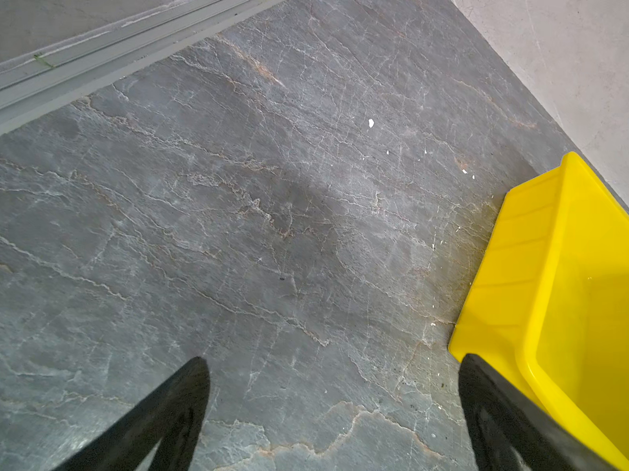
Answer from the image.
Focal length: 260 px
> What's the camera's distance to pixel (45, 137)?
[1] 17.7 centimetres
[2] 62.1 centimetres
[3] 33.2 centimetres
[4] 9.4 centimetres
1
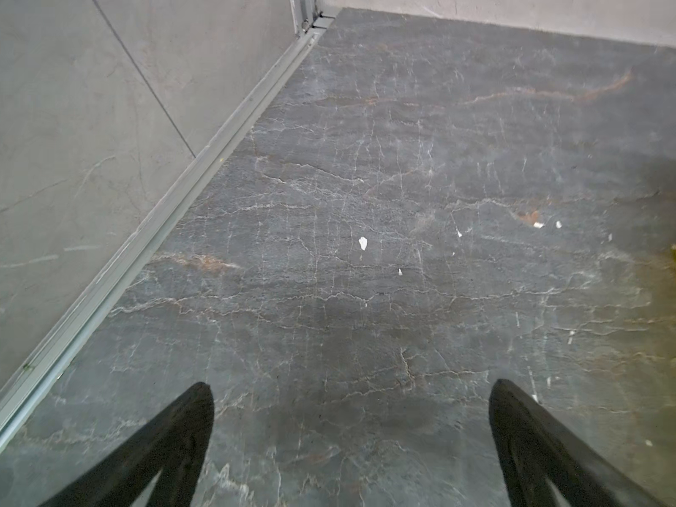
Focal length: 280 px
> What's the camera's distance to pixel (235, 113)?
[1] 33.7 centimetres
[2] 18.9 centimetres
1
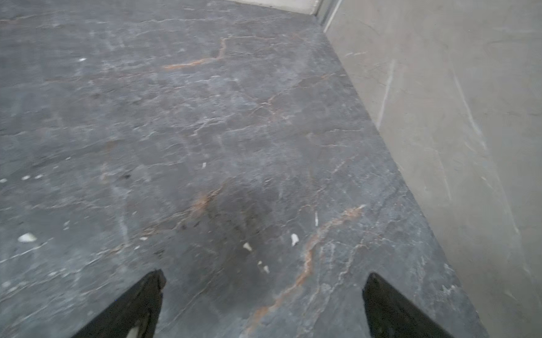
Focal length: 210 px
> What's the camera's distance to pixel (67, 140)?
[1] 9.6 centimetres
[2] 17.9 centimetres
2
